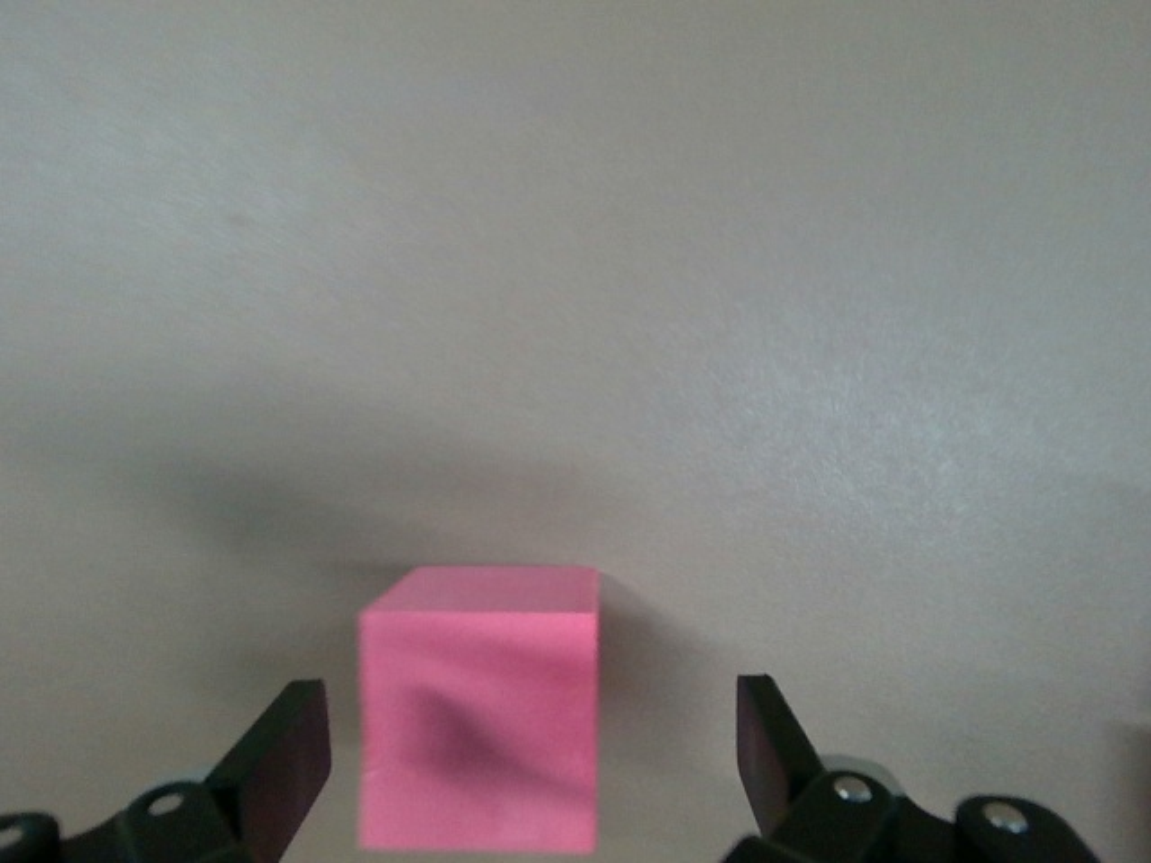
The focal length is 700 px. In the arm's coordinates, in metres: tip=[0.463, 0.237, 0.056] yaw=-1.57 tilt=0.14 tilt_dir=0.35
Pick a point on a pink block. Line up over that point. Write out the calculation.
Pink block: pixel (477, 655)
Spot straight below the gripper: (535, 683)
Gap right in the picture ≈ -0.014 m
Gap up in the picture ≈ 0.007 m
Picture right, in the arm's axes = (cos(yaw), sin(yaw)) = (cos(-1.57), sin(-1.57)) = (0.001, -1.000)
Picture up, in the arm's axes = (-sin(yaw), cos(yaw)) = (1.000, 0.001)
Move = gap right × picture right + gap up × picture up = -0.014 × (0.001, -1.000) + 0.007 × (1.000, 0.001) = (0.007, 0.014) m
New position = tip + move = (0.463, 0.237) + (0.007, 0.014) = (0.470, 0.251) m
Length of the move = √(0.007² + 0.014²) = 0.016 m
Already lined up (within 0.02 m)? 0.016 < 0.02, so yes
